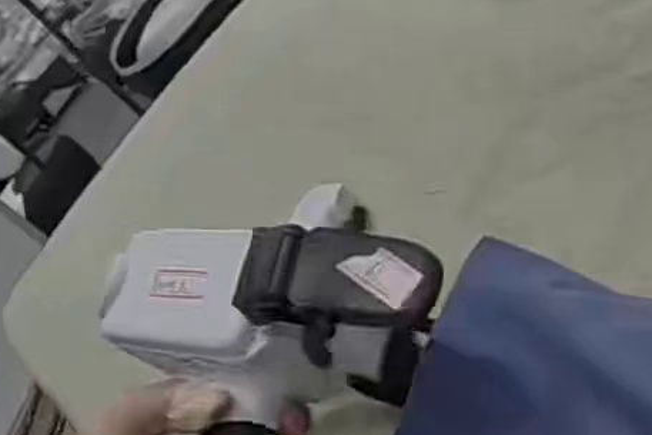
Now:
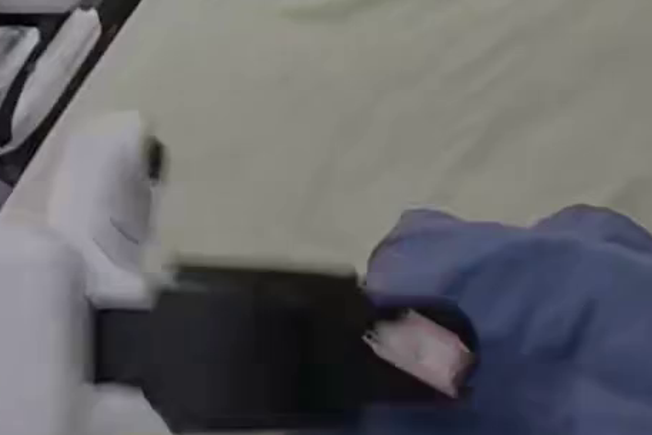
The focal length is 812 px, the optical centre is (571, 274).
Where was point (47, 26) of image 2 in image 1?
out of view
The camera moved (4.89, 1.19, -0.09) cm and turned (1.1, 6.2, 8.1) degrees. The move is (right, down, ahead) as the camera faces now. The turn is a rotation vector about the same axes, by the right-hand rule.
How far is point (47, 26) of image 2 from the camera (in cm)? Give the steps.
Same point in image 1: out of view, so can't triangulate
Depth ≈ 235.7 cm
